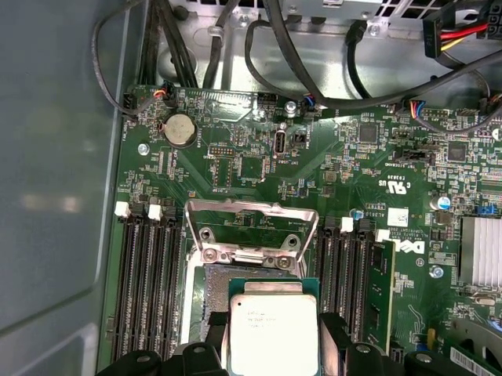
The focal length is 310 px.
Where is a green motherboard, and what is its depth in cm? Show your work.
Position in the image: (391, 187)
Endpoints: (113, 228), (461, 228)
Size in pixels = 461 - 113 = 348 px
True size ≈ 22.4 cm
Depth = focal length · true size / size in pixels = 310 · 22.4 / 348 = 20.0 cm
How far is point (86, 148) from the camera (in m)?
0.17
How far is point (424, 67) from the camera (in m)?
0.22
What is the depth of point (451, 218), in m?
0.20
